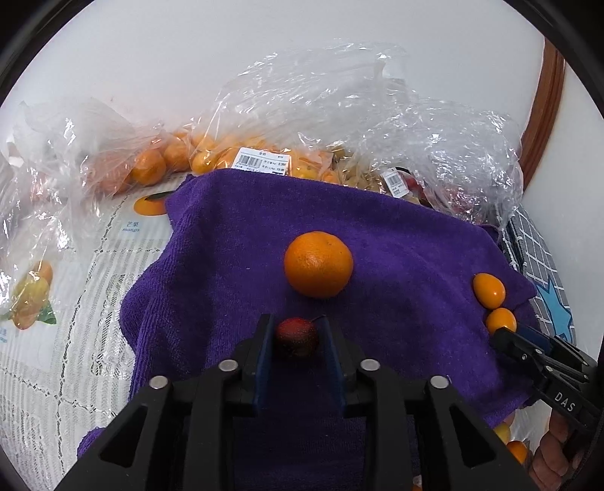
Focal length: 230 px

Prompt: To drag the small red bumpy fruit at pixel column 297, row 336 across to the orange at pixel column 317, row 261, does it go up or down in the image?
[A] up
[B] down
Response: A

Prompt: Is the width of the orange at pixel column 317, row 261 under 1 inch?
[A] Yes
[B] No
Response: B

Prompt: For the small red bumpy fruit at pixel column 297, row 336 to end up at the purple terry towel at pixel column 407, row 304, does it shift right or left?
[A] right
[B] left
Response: A

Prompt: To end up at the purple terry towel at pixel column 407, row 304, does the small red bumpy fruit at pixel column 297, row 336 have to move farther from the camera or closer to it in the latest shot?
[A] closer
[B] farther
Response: B

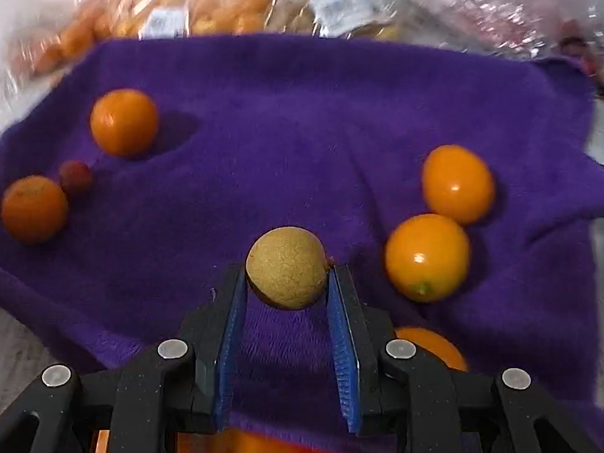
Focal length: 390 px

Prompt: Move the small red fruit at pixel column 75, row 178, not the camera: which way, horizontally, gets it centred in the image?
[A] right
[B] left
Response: A

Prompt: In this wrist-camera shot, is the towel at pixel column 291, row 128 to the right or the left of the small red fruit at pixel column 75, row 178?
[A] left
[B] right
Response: B

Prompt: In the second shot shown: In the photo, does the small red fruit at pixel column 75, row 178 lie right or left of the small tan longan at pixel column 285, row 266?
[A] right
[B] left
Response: B

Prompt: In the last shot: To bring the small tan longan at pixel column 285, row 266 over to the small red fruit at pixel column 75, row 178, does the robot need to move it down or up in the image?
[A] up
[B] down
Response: A

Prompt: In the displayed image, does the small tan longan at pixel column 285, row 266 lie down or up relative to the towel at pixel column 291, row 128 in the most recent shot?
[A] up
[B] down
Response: B

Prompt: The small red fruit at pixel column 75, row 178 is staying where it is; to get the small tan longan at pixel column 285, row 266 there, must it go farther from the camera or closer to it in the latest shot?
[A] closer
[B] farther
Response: B

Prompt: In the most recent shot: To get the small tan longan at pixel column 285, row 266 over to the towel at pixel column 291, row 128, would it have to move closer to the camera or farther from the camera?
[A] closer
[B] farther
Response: B

